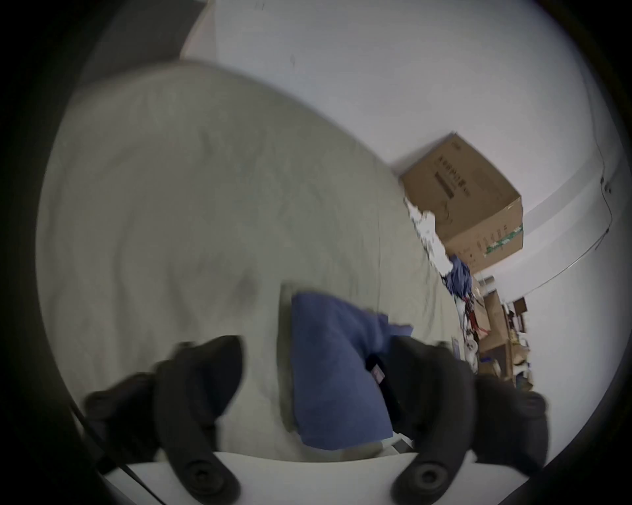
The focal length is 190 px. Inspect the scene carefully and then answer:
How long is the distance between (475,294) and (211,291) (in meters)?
1.52

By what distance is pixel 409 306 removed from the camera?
0.38 meters

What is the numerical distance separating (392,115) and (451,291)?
93.8cm

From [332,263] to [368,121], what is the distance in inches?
36.82

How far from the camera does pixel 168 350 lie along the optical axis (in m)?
0.11

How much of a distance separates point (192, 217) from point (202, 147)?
0.15 m

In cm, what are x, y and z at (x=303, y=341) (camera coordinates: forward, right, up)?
(17.0, -1.3, -8.7)

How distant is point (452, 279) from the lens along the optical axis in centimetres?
70.1

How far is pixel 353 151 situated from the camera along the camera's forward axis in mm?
694

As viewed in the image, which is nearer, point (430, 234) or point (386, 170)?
point (430, 234)

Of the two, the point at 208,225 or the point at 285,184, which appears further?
the point at 285,184

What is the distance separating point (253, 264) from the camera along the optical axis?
20.6 cm

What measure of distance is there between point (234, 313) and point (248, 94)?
65.4 centimetres

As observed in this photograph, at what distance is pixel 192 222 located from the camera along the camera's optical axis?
0.591ft

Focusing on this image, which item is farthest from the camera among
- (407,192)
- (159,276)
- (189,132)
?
(407,192)

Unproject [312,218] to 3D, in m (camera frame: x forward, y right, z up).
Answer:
(0.309, -0.007, 0.059)

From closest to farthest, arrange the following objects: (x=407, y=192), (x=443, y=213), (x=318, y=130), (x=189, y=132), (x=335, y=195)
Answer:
(x=189, y=132), (x=335, y=195), (x=318, y=130), (x=443, y=213), (x=407, y=192)

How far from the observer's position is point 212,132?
0.859 feet

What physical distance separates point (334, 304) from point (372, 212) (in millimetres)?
351

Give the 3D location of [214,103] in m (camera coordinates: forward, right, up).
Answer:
(0.309, -0.247, 0.363)

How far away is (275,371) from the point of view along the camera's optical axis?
0.529 feet

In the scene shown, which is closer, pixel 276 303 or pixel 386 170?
pixel 276 303

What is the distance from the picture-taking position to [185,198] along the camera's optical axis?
0.18 metres
